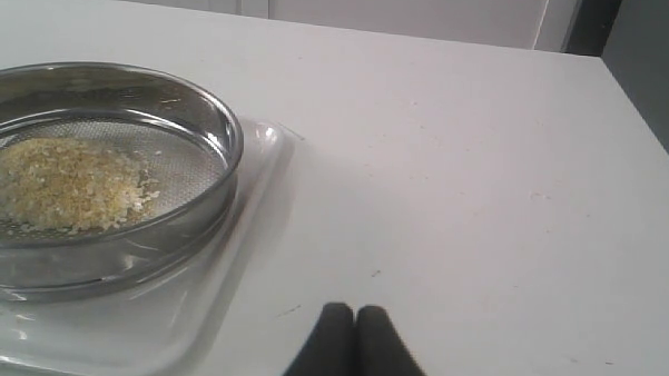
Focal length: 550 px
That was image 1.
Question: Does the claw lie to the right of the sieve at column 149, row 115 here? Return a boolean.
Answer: True

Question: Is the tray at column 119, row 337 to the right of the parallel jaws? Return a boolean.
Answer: False

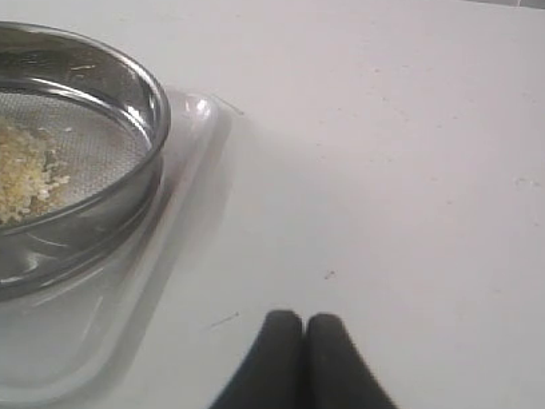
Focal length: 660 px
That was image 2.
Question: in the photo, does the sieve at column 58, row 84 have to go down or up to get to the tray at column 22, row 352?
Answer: Down.

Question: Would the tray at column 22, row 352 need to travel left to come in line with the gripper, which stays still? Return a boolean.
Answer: False

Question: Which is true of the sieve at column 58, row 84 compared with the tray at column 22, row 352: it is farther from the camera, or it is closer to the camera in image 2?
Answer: Farther.

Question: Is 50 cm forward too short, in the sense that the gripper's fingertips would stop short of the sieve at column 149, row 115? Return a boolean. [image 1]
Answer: False

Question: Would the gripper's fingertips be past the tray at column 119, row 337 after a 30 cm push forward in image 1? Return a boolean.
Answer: True

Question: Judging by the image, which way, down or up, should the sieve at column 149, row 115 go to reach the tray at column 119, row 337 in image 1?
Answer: Down.

